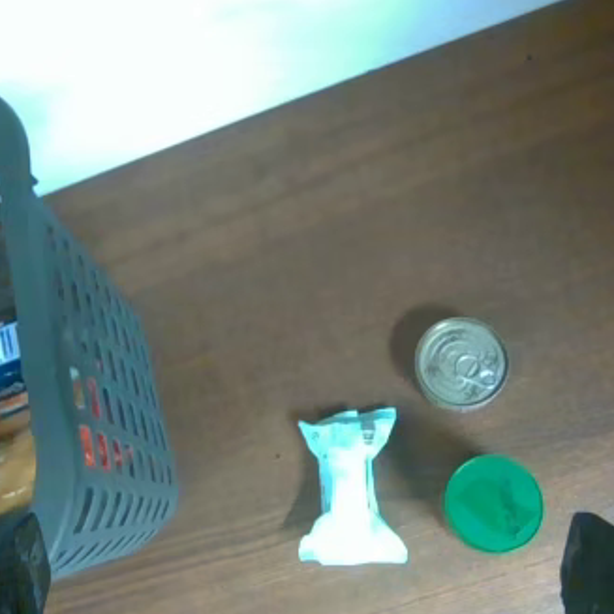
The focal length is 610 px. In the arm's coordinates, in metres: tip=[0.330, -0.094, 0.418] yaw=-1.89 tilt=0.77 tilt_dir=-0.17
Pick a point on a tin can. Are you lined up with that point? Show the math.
Tin can: at (460, 361)
Where the gripper would land, going straight down: (386, 536)
Offset right in the image ≈ 0.065 m
Offset up in the image ≈ 0.136 m
Image right, in the arm's axes = (cos(yaw), sin(yaw)) = (cos(-1.89), sin(-1.89)) = (-0.314, -0.949)
Image up, in the arm's axes = (-sin(yaw), cos(yaw)) = (0.949, -0.314)
Move = offset right × image right + offset up × image up = 0.065 × (-0.314, -0.949) + 0.136 × (0.949, -0.314) = (0.109, -0.104) m
Target = tip + move = (0.330, -0.094) + (0.109, -0.104) = (0.439, -0.198) m
Length of the move = √(0.109² + (-0.104)²) = 0.151 m
Lined up (within 0.02 m)? 0.151 ≥ 0.02, so no
